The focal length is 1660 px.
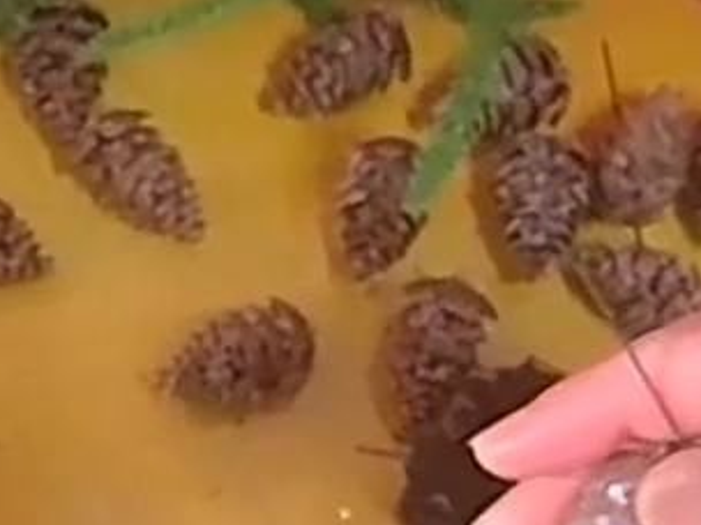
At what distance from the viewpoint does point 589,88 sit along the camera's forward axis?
432 millimetres

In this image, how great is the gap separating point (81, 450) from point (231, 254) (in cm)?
6.1

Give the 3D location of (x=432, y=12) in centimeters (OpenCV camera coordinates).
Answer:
(2.0, -6.2, 41.7)

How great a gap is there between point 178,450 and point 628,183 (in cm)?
12.5

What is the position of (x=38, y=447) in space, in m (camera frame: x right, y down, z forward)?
(-0.073, 0.043, 0.382)

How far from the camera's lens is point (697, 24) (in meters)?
0.441

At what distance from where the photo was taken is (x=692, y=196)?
1.368ft

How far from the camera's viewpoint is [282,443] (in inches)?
15.29

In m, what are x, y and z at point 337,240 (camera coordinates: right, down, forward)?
(-0.003, -0.005, 0.404)

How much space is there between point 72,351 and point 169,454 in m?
0.035

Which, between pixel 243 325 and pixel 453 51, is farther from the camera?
pixel 453 51

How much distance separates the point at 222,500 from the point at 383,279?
6.7cm

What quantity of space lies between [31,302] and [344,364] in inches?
3.02

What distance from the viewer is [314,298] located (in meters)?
0.402

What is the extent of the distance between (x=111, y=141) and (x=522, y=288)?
0.108m

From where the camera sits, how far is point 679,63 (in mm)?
437

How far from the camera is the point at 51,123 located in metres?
0.396

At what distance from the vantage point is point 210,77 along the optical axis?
0.425 meters

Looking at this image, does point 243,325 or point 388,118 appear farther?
point 388,118

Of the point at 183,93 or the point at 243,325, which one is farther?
the point at 183,93

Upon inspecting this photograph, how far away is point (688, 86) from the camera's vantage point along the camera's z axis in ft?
1.429
